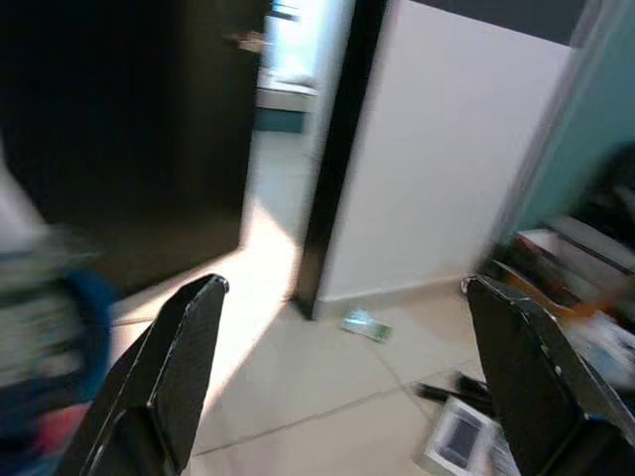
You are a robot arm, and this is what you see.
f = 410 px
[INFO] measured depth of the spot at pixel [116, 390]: 7 centimeters.
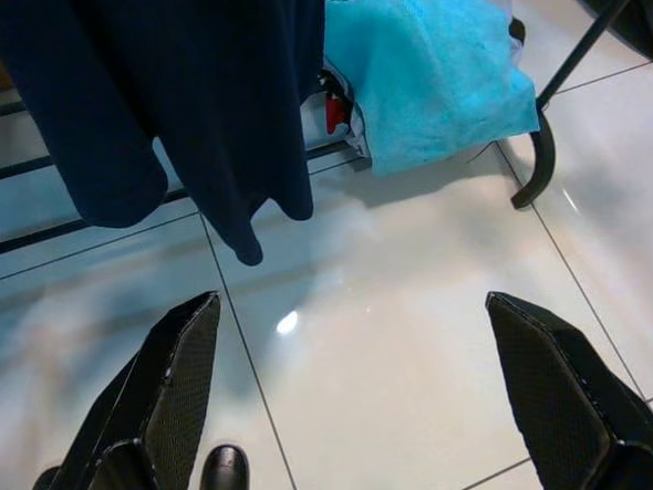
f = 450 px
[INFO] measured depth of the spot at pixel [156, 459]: 7 centimeters.
